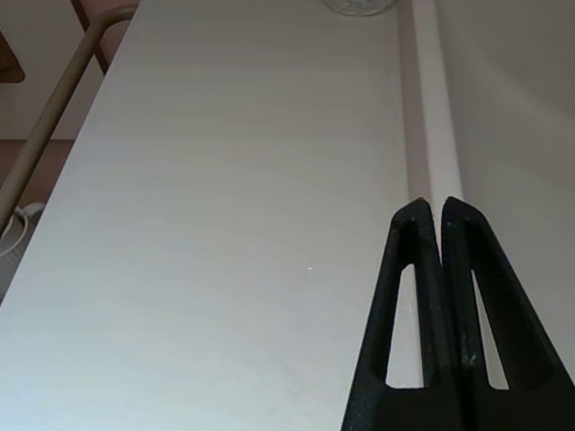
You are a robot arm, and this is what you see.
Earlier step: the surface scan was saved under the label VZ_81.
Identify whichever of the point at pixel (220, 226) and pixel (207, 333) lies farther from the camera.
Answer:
The point at pixel (220, 226).
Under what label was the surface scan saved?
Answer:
VZ_81
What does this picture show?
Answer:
A black two-fingered gripper is held over a smooth, pale surface, with a curved rail at the left and part of a clear, round object at the top edge.
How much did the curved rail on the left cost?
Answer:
Can't tell from the photo.
